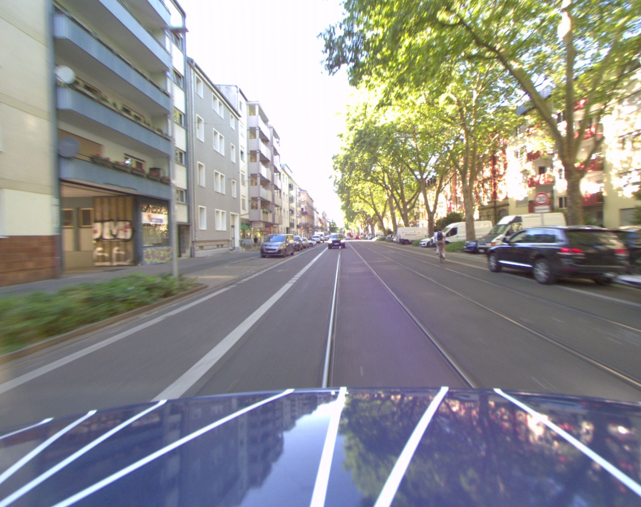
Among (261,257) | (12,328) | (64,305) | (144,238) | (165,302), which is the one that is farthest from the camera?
(261,257)

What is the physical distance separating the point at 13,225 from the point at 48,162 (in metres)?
2.67

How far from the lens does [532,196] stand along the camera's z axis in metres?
31.1

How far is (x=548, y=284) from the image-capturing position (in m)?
7.83

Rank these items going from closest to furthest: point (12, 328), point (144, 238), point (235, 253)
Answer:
point (12, 328) → point (144, 238) → point (235, 253)

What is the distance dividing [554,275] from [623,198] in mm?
21539

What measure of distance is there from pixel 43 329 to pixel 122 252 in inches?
507

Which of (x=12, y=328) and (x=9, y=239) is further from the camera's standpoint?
(x=9, y=239)

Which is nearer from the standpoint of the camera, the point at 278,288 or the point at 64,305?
the point at 64,305

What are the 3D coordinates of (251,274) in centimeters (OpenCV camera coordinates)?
(-330, 98, 1524)

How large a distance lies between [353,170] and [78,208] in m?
29.6

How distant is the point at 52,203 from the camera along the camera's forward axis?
1193 cm

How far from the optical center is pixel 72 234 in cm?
1703

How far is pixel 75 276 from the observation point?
533 inches

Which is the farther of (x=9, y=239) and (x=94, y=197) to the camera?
(x=94, y=197)

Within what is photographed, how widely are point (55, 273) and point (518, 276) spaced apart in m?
17.5

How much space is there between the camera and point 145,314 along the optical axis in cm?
758

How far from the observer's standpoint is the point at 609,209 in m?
21.8

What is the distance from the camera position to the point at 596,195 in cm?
2422

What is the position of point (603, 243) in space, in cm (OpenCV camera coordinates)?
(746, -26, 729)

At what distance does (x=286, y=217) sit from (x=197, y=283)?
153ft

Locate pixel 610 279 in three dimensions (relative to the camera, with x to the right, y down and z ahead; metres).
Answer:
(7.27, 0.66, 6.97)

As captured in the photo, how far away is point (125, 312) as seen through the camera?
735cm
